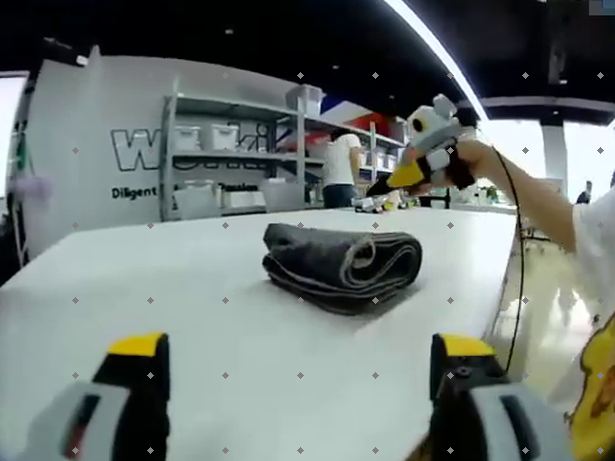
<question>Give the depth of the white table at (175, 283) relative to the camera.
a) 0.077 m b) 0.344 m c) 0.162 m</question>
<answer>b</answer>
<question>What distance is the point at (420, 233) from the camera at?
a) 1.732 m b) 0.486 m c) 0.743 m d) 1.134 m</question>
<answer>c</answer>
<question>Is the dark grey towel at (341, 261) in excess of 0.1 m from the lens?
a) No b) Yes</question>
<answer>b</answer>
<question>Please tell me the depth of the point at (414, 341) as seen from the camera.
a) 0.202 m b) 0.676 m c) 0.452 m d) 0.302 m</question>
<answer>a</answer>
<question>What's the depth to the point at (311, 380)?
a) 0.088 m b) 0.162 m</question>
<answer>b</answer>
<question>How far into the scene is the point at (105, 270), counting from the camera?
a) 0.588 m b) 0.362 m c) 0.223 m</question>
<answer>b</answer>
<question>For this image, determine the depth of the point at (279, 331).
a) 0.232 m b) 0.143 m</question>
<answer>a</answer>
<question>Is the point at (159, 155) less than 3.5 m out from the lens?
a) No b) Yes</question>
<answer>b</answer>
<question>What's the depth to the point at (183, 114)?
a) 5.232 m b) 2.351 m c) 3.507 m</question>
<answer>b</answer>
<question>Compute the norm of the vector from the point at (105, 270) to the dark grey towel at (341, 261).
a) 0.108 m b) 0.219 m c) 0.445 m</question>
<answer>c</answer>
